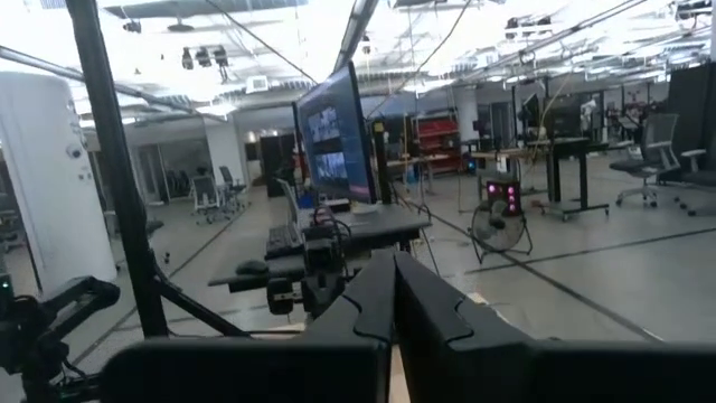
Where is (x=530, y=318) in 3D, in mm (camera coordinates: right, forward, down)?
(1165, 2445, 781)

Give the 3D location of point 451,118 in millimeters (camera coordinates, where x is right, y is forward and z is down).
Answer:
(1354, 5302, -1243)

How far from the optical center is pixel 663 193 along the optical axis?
4.949 meters

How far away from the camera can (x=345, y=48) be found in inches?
171.30

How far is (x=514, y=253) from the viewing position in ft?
11.802

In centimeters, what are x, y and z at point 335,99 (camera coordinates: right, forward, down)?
(-8.0, 121.4, -34.8)

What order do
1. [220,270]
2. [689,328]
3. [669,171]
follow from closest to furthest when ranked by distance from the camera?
[220,270] < [689,328] < [669,171]

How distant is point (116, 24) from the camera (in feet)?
12.992

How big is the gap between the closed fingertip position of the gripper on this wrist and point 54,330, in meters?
0.944

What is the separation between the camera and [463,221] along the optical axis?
4.962 metres

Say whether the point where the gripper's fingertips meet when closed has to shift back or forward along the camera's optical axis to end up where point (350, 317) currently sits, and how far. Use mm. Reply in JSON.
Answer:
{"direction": "back", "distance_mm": 43}

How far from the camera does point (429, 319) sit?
2.65 inches

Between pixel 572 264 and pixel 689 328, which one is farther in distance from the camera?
pixel 572 264

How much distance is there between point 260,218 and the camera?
4.982m

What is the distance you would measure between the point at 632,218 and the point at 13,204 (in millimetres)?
6632

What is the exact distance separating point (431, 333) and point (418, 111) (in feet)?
17.794

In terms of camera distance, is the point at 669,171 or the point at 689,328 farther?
the point at 669,171

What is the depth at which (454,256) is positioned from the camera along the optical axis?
3761mm

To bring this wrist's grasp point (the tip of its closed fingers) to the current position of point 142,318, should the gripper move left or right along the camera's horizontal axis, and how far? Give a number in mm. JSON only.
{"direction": "left", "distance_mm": 448}

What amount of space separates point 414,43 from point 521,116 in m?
1.837

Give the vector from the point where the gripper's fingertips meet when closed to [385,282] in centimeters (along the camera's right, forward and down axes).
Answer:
(-0.5, -2.7, -0.1)

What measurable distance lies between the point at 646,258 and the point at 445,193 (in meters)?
2.716

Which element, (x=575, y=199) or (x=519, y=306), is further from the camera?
(x=575, y=199)

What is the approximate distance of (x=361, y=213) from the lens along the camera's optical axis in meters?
1.606

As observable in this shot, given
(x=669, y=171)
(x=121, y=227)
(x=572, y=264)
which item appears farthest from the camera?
(x=669, y=171)

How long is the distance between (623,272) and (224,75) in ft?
16.182

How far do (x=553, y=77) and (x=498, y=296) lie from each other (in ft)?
12.648
